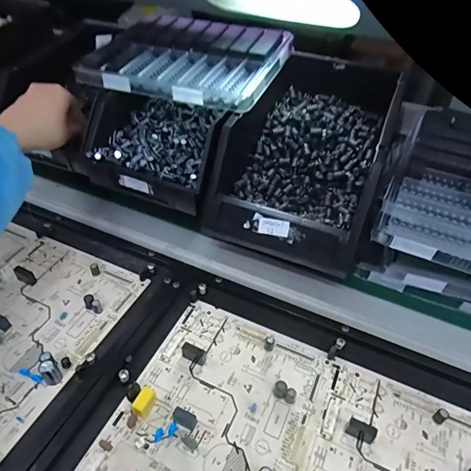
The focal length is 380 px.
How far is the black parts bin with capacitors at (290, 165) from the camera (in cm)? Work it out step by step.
Edge pixels: (330, 58), (268, 254)
Physical size ≈ 24.4 cm
Size in pixels = sqrt((330 - 268)^2 + (254 - 58)^2) = 206 px
Depth = focal length * physical size / size in pixels = 380 * 24.4 / 206 = 45.0 cm
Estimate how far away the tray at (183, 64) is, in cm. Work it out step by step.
Edge pixels: (87, 54), (273, 79)
Physical size ≈ 22.5 cm
Size in pixels = sqrt((273 - 87)^2 + (79 - 54)^2) = 188 px
Depth = focal length * physical size / size in pixels = 380 * 22.5 / 188 = 45.5 cm
